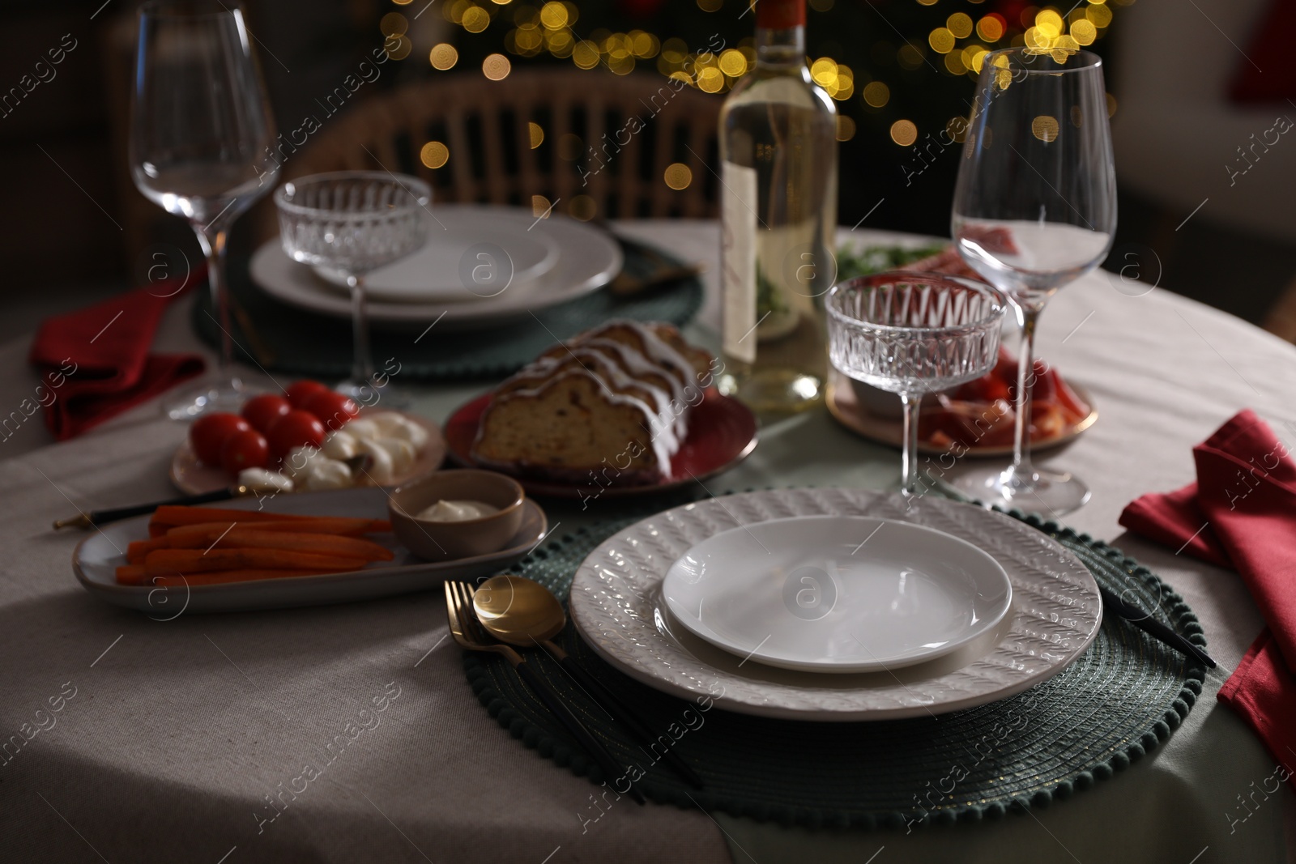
Q: distance between the dark green placemat seen at (879, 751) and the red serving plate seen at (690, 464)?
A: 32 cm B: 20 cm
A

How wide is the wine glass seen at (1033, 219), for grasping purposes?
A: 20 cm B: 14 cm C: 9 cm
C

Tell me which is bigger: the red serving plate seen at (690, 464) or the wine glass seen at (1033, 219).
A: the wine glass B: the red serving plate
A

real length of the dark green placemat seen at (879, 751)?
A: 18 cm B: 32 cm C: 11 cm
B

So how long's the round dinner plate seen at (803, 695)?
A: 102 cm B: 26 cm C: 201 cm D: 51 cm
B

